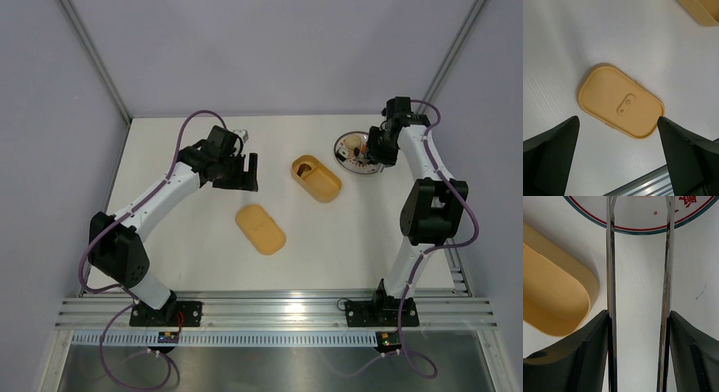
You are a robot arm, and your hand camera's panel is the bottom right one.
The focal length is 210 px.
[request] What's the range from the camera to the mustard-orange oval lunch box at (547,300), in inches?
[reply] 12.3
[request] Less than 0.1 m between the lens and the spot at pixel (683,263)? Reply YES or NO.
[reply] NO
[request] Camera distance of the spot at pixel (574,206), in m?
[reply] 0.221
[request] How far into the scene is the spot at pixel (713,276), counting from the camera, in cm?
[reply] 24.7
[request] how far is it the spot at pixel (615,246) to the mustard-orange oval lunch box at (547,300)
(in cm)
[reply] 13.1
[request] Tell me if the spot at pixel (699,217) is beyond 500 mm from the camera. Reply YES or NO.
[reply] NO
